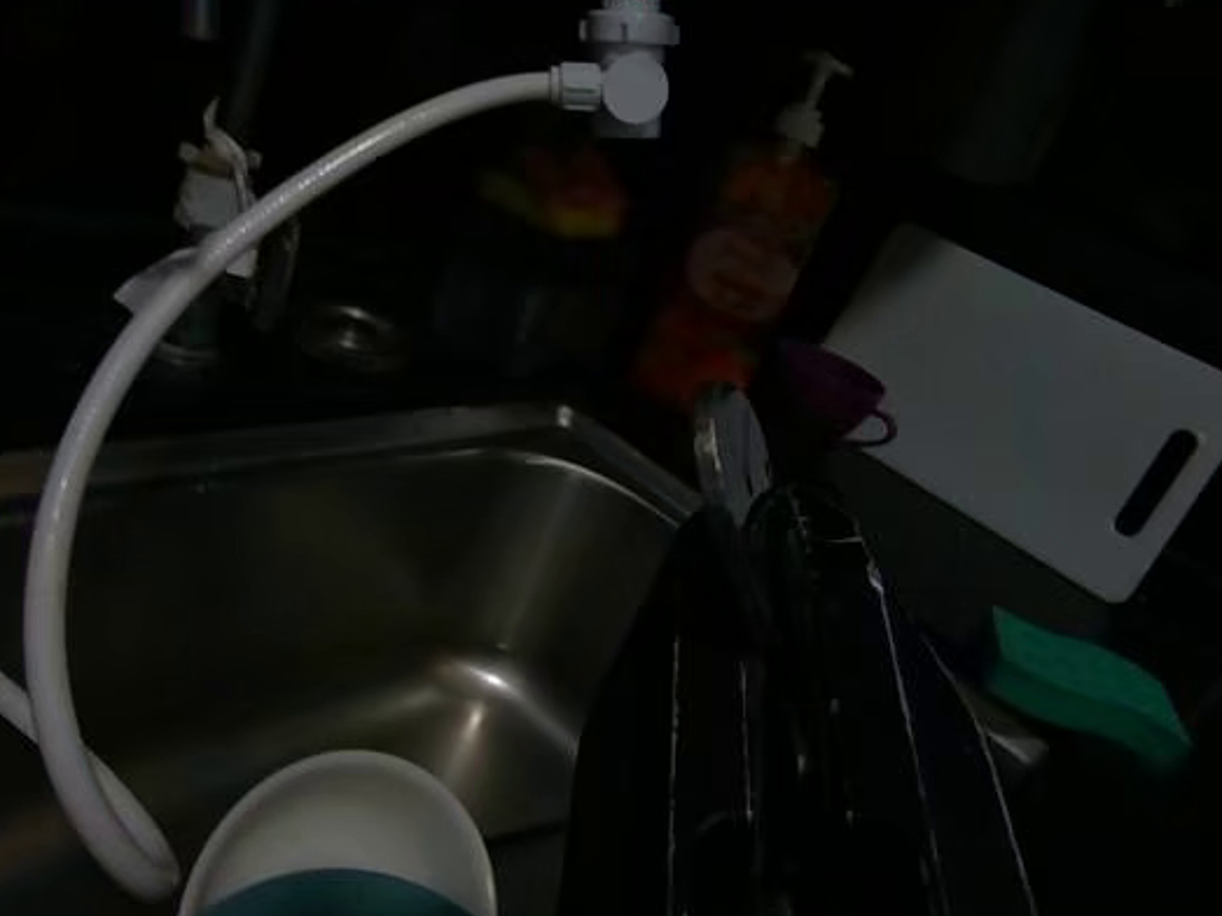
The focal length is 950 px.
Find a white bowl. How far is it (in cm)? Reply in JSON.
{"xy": [356, 809], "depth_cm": 47.5}
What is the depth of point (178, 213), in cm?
44.0
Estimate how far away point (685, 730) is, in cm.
7.0
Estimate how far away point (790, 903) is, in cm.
6.6
